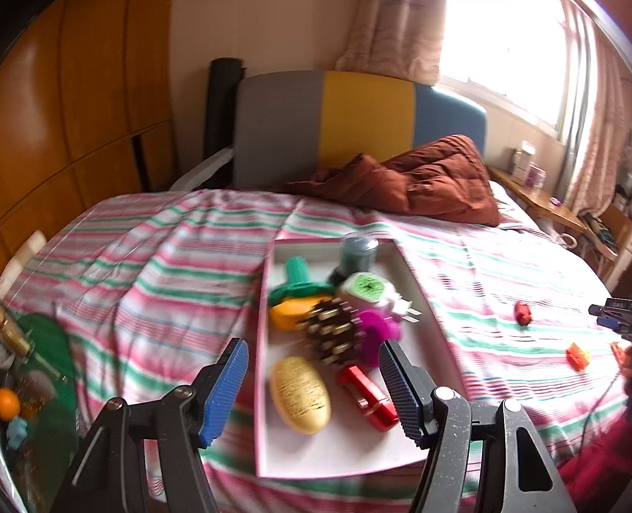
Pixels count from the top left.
Could you estimate how far the spot at (266, 382) is from the camera in cm? Number only. 21.2
Could you estimate how far the pink-rimmed tray at (355, 448) is from the camera in cm? Number only. 16.6
Could you estimate how far the wide striped bed cover at (172, 277) is from the camera in cm? Number only. 33.4
Could you estimate how far the spot at (155, 420) is from the camera in cm? Number only. 5.6
Could you estimate how far the spot at (389, 259) is from the camera in cm? Number only. 37.1
